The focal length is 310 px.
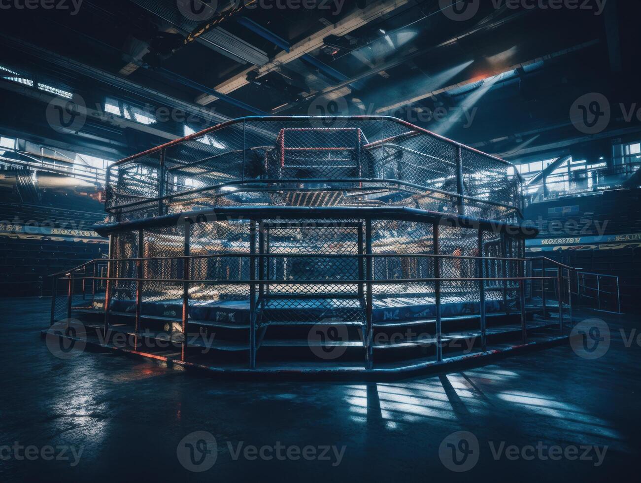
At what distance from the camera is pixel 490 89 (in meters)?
12.0

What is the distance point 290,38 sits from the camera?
941 centimetres

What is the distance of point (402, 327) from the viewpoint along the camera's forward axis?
4.45 meters

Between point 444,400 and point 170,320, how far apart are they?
4.15m

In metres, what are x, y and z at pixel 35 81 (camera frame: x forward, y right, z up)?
(10.80, -9.98, 5.60)

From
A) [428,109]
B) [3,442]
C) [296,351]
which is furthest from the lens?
[428,109]

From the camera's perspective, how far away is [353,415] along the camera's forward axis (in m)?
2.71

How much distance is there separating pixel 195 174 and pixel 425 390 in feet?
18.4

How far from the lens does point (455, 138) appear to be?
14477 mm

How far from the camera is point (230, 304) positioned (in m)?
5.27

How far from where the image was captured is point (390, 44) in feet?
32.0

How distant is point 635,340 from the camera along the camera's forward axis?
5949 mm

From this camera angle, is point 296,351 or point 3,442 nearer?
point 3,442

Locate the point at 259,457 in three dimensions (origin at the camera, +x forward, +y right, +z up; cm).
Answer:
(212, -42, -148)

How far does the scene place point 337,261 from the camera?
4.93 m

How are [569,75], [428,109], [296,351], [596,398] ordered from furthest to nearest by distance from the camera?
[428,109] > [569,75] > [296,351] > [596,398]

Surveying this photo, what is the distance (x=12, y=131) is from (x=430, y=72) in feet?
57.9

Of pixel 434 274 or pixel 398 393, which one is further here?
pixel 434 274

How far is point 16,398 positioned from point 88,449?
5.70ft

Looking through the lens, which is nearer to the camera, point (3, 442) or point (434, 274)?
point (3, 442)

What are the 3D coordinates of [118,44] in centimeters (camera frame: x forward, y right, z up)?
(976, -641, 624)

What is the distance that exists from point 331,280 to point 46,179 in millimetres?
22634

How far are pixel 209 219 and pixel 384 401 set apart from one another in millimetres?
3342
